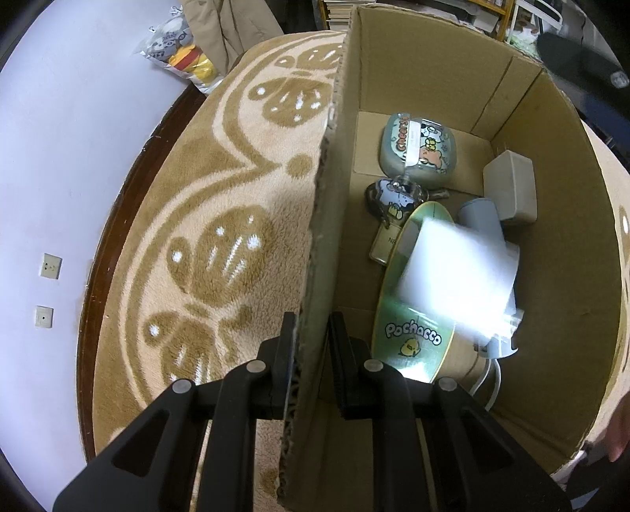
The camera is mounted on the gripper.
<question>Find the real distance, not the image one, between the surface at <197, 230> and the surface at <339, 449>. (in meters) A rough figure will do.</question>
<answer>They're about 0.21 meters apart.</answer>
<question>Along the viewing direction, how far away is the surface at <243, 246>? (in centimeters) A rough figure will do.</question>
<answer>I'd say 19 centimeters.</answer>
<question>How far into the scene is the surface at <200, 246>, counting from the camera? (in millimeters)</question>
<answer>Roughly 199 millimeters.</answer>
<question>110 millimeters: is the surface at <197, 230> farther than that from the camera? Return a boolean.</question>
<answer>True</answer>
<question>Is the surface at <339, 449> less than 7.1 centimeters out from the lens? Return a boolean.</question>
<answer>False</answer>
